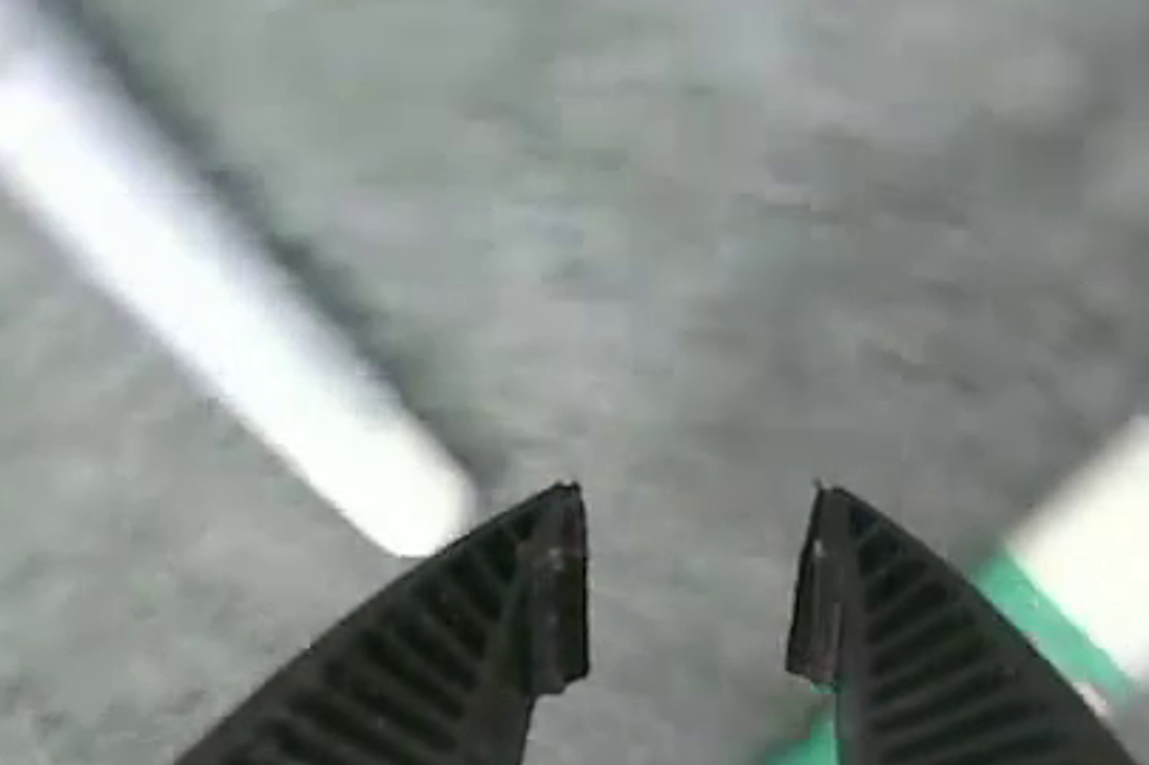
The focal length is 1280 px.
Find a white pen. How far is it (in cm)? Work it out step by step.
Location: (109, 191)
Edges: (6, 194), (127, 90)
Size in the image = sqrt((127 - 6)^2 + (194 - 90)^2) = 160 px
Real size: about 1.8 cm
Depth = focal length * real size / size in the image = 1280 * 1.8 / 160 = 14.4 cm
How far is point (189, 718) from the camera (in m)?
0.160
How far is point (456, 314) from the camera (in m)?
0.146
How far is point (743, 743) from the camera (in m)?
0.163
